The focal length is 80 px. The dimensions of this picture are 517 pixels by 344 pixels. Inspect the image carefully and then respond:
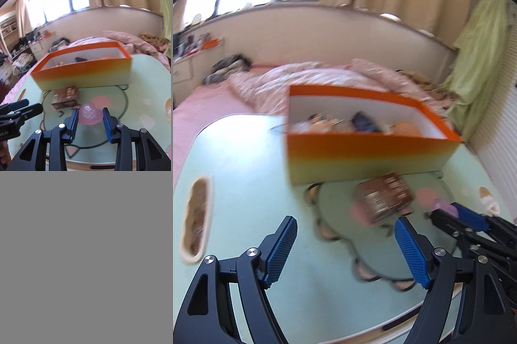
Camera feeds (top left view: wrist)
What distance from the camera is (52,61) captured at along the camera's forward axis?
0.279 meters

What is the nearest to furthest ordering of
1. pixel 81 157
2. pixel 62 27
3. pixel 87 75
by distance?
pixel 81 157 < pixel 87 75 < pixel 62 27

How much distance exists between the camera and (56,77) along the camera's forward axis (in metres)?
0.173

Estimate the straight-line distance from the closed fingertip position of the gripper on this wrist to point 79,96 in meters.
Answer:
0.057

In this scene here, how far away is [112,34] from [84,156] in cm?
56.5

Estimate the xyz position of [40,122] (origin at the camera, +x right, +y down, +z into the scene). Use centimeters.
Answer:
(-10.1, 8.0, 14.5)

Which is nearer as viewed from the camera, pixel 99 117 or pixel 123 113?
pixel 99 117

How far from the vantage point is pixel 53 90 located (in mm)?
210

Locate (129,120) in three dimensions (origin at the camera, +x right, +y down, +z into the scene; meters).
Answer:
(0.075, 0.059, 0.112)

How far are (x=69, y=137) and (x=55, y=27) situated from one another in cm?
173.9

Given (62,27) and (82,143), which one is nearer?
(82,143)

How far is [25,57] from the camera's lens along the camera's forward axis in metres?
1.384

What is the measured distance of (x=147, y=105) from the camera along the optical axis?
0.119m

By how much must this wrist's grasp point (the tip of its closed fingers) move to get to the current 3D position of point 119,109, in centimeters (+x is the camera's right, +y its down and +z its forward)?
(5.2, 0.1, 0.5)

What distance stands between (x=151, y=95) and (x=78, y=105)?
6.34 inches

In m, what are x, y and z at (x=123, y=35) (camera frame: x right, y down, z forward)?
(0.214, -0.289, 0.363)

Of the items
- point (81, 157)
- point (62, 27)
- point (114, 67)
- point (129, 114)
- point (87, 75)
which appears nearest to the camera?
point (81, 157)

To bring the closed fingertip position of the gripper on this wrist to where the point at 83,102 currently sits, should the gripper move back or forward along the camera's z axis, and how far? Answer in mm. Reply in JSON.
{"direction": "forward", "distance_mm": 34}

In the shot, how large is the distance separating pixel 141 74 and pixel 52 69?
0.731 ft

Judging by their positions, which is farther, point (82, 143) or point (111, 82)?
point (111, 82)

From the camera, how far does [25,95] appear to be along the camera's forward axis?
9.02 inches

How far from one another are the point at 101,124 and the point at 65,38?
5.237ft

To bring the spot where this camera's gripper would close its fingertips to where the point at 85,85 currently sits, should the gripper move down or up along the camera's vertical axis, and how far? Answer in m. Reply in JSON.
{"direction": "up", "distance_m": 0.043}

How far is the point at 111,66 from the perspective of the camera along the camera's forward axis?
0.141 m

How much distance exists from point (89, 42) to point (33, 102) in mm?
439

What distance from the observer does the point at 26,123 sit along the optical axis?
0.481ft

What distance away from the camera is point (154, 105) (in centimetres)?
11.4
